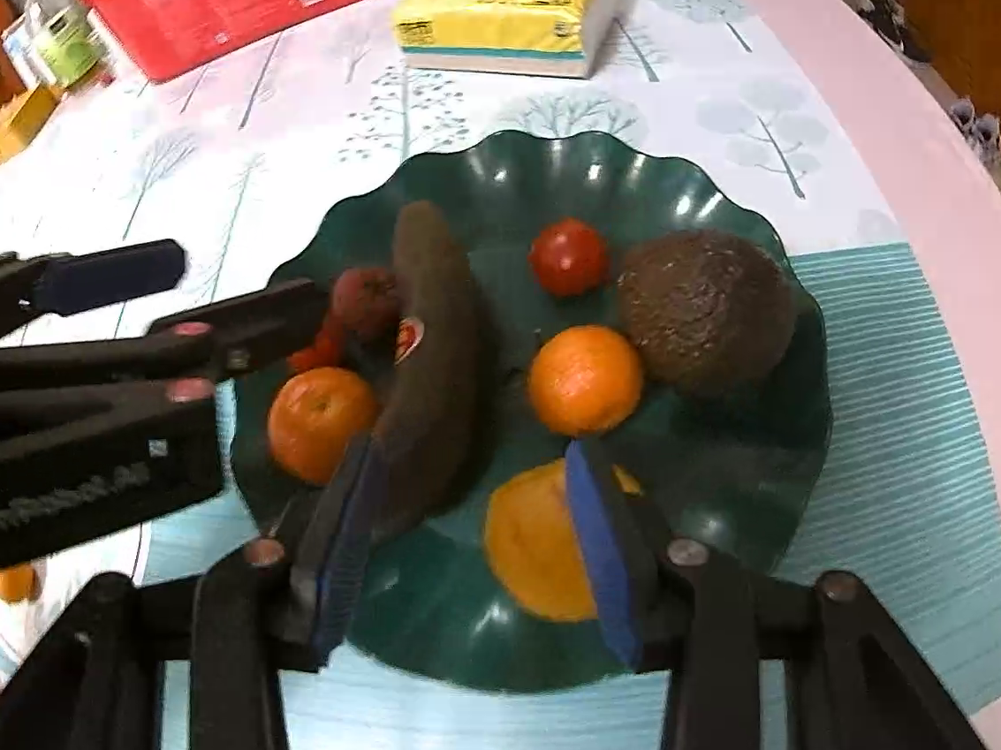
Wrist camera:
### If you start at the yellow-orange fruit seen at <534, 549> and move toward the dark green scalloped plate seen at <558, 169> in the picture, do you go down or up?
up

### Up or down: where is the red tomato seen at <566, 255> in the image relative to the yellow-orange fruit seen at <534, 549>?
up

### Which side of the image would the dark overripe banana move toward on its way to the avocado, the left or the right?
right

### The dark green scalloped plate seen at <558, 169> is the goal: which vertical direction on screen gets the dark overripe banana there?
up

